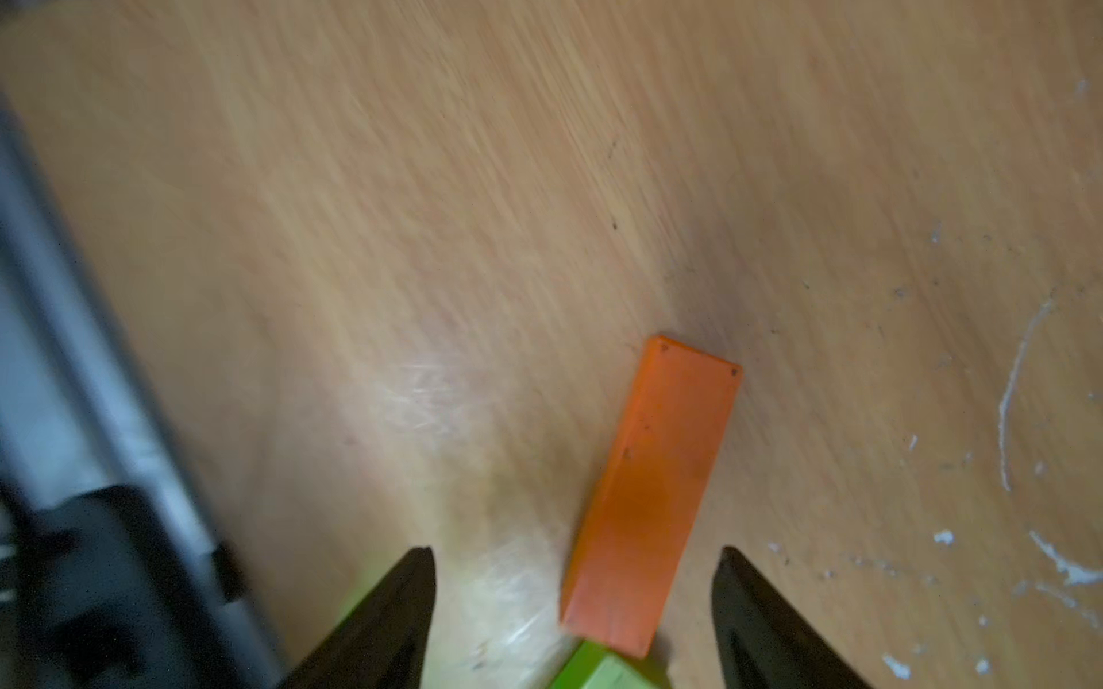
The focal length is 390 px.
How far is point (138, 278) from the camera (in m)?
0.122
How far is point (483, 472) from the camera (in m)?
0.126
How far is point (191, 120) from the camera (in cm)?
12.1
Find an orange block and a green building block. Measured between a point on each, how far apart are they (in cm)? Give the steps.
Orange block: at (641, 515), depth ~ 11.5 cm
Green building block: at (595, 668), depth ~ 11.8 cm
Difference across the image ~ 4.7 cm
Depth difference = 11.8 - 11.5 = 0.3 cm
Total distance = sqrt(difference across the image**2 + depth difference**2) = sqrt(4.7**2 + 0.3**2) = 4.7 cm
